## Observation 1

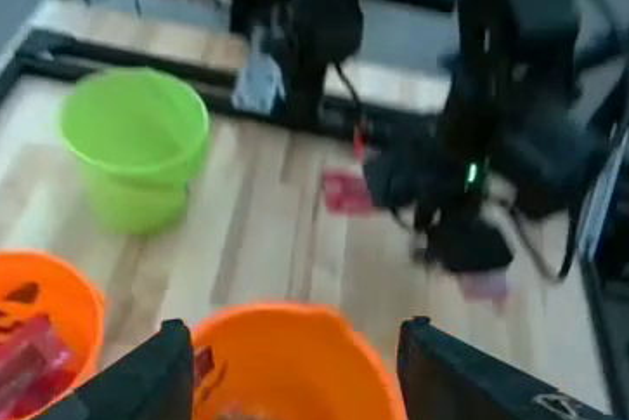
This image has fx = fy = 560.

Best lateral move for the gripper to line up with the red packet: left.
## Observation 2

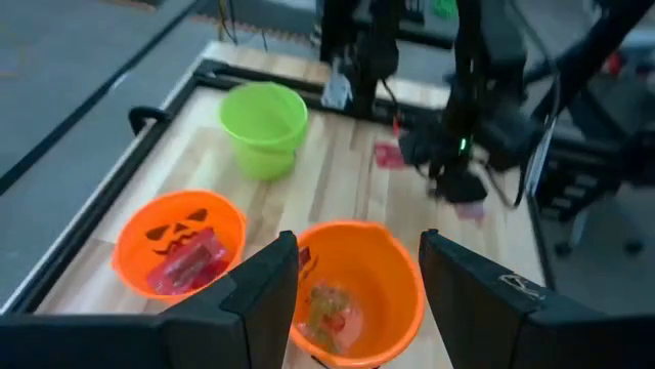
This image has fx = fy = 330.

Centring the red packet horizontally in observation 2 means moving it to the right.
